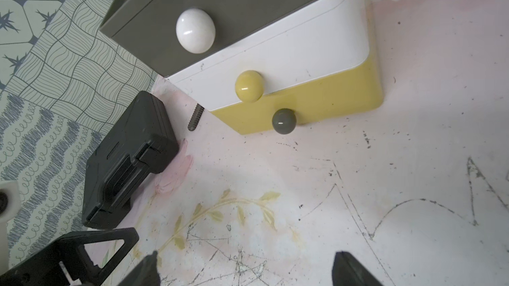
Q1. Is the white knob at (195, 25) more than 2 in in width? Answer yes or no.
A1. No.

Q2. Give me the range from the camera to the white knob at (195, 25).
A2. Around 15.8 cm.

